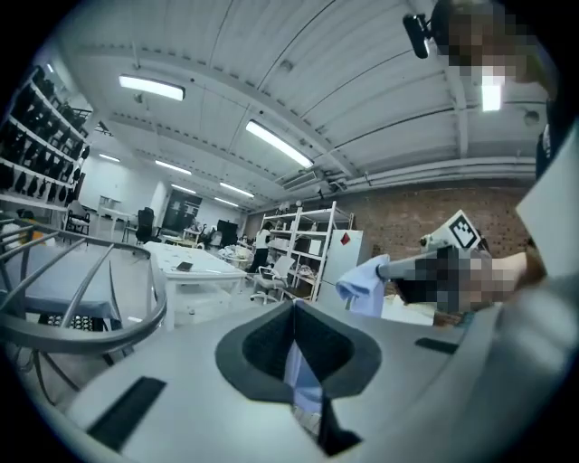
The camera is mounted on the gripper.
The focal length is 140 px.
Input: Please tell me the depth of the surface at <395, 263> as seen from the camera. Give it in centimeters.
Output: Looks like 18.3 centimeters.
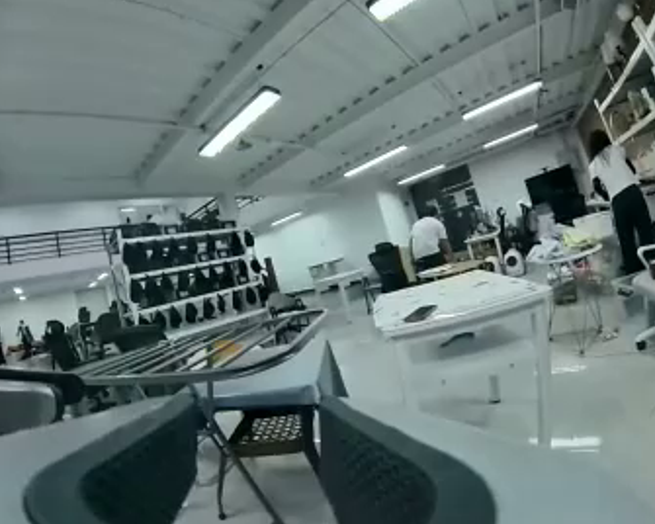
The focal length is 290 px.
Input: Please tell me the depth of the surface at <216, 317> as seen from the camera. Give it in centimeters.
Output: Looks like 367.5 centimeters.
